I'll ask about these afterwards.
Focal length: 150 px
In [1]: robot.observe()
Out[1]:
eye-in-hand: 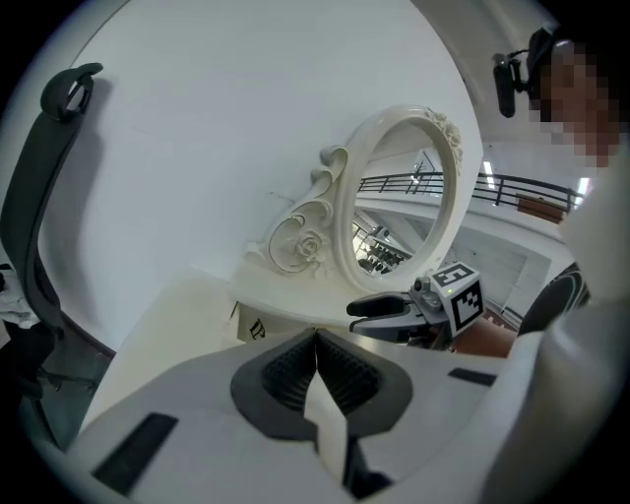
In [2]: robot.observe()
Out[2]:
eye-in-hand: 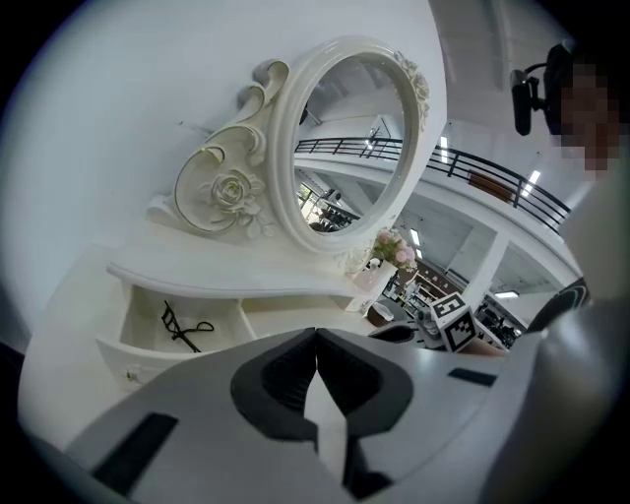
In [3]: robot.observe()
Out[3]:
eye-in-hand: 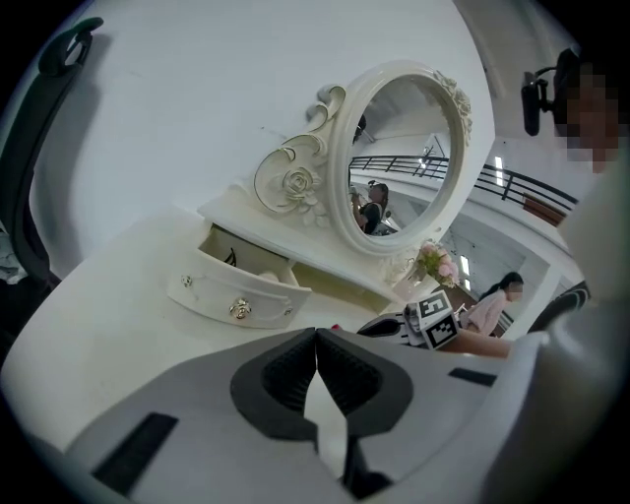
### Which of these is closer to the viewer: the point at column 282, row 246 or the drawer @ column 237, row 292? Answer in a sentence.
Looking at the point at column 282, row 246 and the drawer @ column 237, row 292, what sits nearer the lens is the drawer @ column 237, row 292.

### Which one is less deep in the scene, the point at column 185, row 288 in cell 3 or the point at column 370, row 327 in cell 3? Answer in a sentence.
Of the point at column 185, row 288 in cell 3 and the point at column 370, row 327 in cell 3, nearest the camera position is the point at column 185, row 288 in cell 3.

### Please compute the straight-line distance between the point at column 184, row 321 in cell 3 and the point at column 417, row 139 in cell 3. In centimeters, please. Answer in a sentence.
The actual distance between the point at column 184, row 321 in cell 3 and the point at column 417, row 139 in cell 3 is close to 599.5 cm.

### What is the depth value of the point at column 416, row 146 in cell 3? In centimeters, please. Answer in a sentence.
The camera is separated from the point at column 416, row 146 in cell 3 by 342.6 cm.

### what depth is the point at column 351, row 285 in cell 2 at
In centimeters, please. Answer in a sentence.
The camera sees the point at column 351, row 285 in cell 2 at a depth of 51.8 cm.

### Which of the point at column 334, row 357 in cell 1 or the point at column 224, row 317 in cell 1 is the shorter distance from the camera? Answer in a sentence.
The point at column 334, row 357 in cell 1 and the point at column 224, row 317 in cell 1 differ in depth, and the closer of them is the point at column 334, row 357 in cell 1.

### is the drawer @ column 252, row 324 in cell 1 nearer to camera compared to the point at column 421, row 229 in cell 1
Yes.

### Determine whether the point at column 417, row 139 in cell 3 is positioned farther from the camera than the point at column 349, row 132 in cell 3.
Yes.

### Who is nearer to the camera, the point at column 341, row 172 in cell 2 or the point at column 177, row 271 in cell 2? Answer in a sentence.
Between the point at column 177, row 271 in cell 2 and the point at column 341, row 172 in cell 2, the nearer to the camera turns out to be the point at column 177, row 271 in cell 2.

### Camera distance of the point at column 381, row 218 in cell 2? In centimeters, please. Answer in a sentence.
The z-distance from the camera to the point at column 381, row 218 in cell 2 is 53.5 cm.

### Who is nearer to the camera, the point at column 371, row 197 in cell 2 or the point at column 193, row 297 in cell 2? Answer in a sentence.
Comparing the point at column 371, row 197 in cell 2 with the point at column 193, row 297 in cell 2, the nearer to the camera is the point at column 193, row 297 in cell 2.

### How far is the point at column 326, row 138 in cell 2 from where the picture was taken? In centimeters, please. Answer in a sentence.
The point at column 326, row 138 in cell 2 appears at a camera distance of 431.5 cm.

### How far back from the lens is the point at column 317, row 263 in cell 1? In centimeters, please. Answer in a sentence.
The distance between the camera and the point at column 317, row 263 in cell 1 comes out to 37.9 cm.

